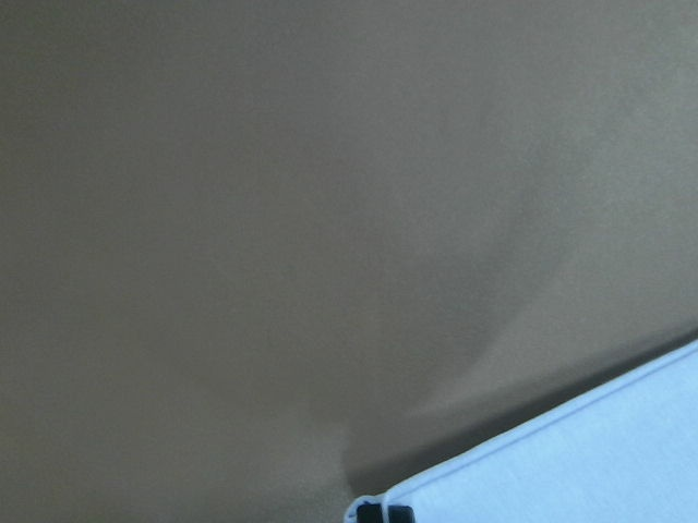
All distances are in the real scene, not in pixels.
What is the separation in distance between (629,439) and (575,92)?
0.394 ft

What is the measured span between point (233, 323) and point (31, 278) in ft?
0.209

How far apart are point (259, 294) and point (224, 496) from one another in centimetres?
6.8

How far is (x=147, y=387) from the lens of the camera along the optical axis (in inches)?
6.41

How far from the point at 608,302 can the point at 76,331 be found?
0.578ft

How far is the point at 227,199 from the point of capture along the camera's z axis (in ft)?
0.530

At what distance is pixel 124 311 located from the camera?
16.1cm

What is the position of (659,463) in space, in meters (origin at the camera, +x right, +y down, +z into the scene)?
(0.108, 0.070, 0.176)

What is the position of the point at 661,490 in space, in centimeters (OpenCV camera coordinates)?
(10.9, 7.9, 17.6)

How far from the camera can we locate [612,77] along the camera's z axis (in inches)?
6.71

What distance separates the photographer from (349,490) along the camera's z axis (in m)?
0.171

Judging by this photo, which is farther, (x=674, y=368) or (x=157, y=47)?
(x=674, y=368)

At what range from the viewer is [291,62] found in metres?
0.161

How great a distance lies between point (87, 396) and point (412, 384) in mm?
105

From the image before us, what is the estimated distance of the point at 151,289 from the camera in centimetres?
16.1

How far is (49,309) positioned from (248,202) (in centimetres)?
7.0

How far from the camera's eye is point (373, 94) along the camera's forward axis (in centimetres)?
16.4

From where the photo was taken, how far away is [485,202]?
0.555ft

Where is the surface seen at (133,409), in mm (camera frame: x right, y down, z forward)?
(-69, 46, 163)
